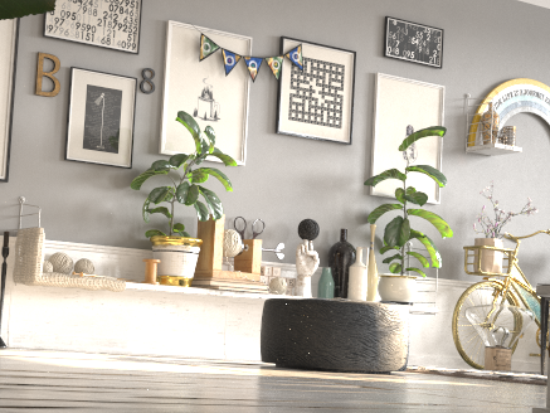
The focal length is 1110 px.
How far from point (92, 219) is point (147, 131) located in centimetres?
63

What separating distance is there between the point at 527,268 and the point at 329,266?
1800mm

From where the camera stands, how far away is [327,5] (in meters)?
7.23

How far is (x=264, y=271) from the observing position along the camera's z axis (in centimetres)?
671

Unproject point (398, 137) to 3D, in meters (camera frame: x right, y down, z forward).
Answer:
(0.80, -0.45, 7.46)

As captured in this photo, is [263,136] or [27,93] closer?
[27,93]

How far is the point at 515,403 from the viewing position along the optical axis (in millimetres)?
3384

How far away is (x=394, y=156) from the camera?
743 centimetres

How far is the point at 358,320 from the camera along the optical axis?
5275mm

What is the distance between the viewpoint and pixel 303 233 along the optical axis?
6.78 m

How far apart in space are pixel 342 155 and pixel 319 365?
2.25 meters

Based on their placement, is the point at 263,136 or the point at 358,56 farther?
the point at 358,56

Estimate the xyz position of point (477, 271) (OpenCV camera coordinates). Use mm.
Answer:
(1334, 434, 7582)

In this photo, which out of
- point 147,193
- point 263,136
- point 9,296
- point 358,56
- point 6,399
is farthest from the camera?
point 358,56

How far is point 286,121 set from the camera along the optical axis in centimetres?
696

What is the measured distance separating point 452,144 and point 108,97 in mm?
2608

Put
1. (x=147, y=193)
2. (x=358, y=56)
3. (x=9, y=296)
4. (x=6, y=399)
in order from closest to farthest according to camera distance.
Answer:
(x=6, y=399), (x=9, y=296), (x=147, y=193), (x=358, y=56)

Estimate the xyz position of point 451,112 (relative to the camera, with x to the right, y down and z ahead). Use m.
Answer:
(1.18, -0.63, 7.77)

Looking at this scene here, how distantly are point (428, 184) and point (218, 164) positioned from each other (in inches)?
64.2

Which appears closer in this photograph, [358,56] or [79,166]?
[79,166]

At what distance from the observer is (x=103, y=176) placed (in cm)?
625

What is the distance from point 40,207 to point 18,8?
4.09 m

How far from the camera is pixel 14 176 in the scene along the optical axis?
234 inches
